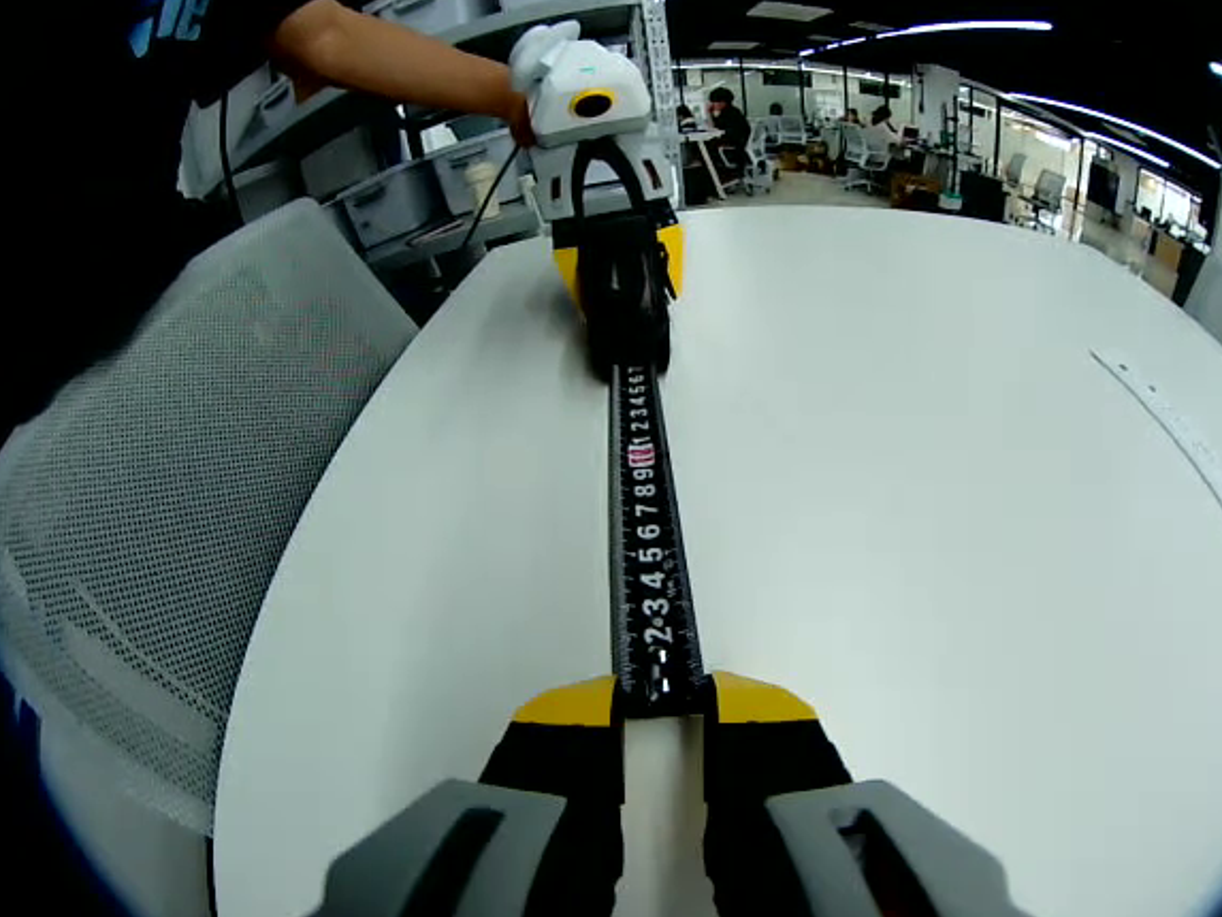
(1) Let's figure out how wide the tape measure seen at (657, 664) is.
(A) 25 mm
(B) 47 mm
Solution: (A) 25 mm
